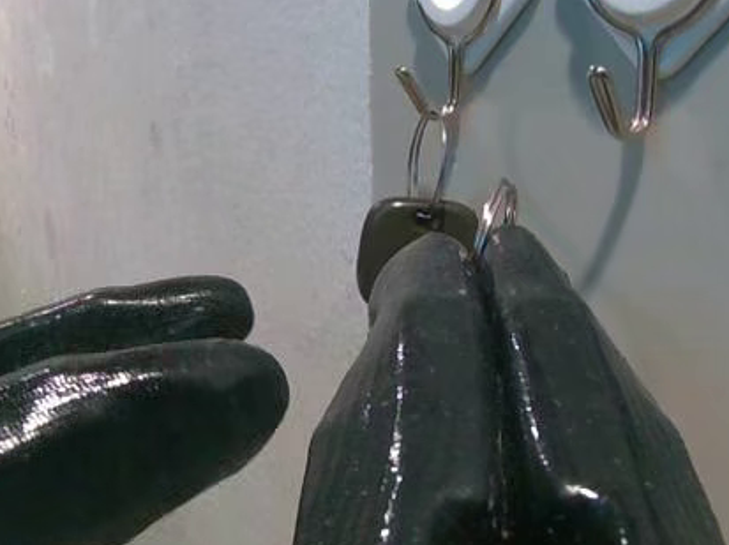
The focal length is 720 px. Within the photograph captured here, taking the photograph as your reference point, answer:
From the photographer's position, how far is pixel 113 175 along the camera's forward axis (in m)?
0.52

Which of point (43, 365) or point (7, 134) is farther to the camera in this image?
point (7, 134)

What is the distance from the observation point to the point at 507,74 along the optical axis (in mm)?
165

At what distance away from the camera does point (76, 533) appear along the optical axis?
11.4 centimetres

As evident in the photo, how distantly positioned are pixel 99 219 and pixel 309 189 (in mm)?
354

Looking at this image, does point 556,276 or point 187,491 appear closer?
point 556,276

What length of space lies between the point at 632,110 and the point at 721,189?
24 mm

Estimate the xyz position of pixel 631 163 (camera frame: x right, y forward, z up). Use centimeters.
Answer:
(5.3, 13.9, 2.2)

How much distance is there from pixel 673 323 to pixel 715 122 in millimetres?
39

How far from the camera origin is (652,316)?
140 millimetres

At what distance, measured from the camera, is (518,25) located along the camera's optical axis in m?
0.16

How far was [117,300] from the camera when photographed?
16.8 cm

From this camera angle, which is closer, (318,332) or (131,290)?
(131,290)

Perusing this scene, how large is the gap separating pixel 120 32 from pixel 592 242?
0.40 m

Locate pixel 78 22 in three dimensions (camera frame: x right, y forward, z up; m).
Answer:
(-0.222, 0.562, 0.196)

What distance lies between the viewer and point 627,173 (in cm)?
14.0

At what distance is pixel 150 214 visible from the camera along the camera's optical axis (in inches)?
17.69
